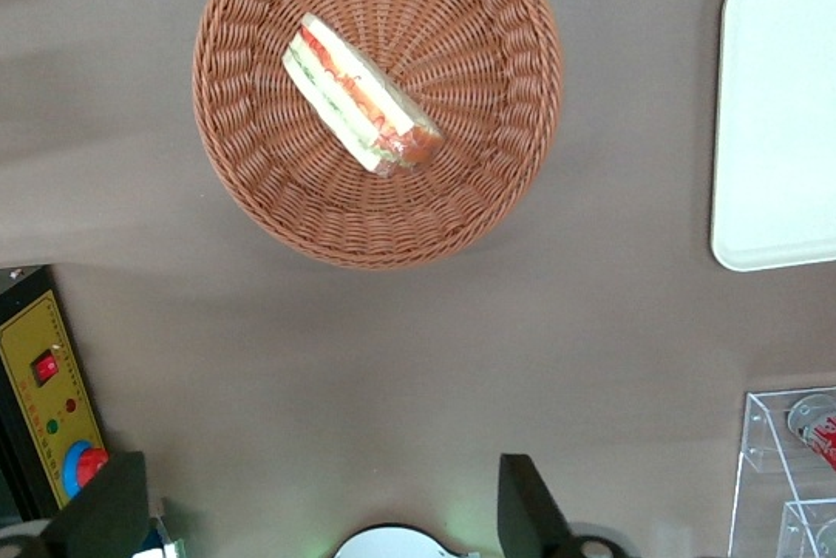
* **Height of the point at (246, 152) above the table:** 32 mm
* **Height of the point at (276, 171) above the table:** 17 mm
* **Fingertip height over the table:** 415 mm
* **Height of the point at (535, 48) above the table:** 51 mm
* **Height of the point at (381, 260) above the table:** 57 mm
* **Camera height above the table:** 547 mm
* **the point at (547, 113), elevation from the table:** 58 mm
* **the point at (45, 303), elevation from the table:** 30 mm
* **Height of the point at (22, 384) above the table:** 99 mm
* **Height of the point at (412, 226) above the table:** 29 mm
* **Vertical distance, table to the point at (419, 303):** 0 mm
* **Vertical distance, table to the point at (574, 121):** 0 mm
